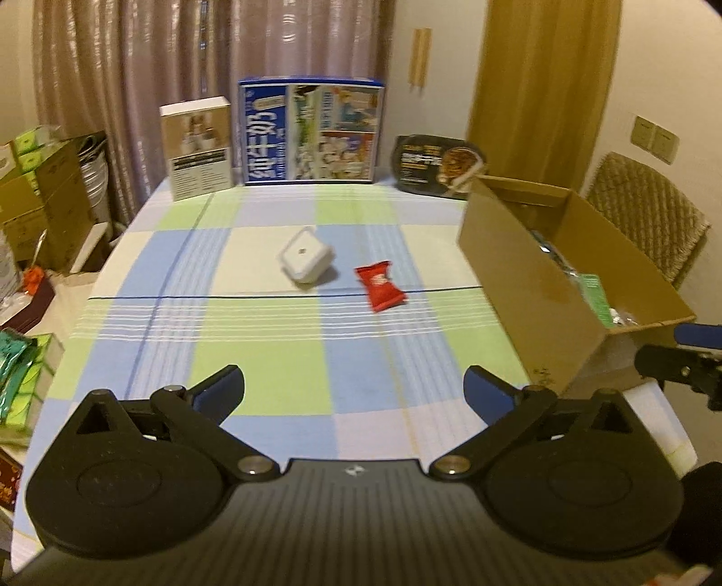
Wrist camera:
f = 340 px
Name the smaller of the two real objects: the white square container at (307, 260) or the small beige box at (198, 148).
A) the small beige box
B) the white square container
B)

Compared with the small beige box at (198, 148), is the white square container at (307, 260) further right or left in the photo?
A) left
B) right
B)

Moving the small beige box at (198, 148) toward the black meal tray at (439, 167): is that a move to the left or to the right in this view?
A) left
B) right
B)

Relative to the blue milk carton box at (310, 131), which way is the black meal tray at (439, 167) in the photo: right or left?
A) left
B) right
B)

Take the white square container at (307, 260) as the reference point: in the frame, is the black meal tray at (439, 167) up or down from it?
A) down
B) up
B)

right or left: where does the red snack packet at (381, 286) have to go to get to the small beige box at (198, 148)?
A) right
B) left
B)

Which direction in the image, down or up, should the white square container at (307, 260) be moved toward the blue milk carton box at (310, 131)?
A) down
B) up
B)

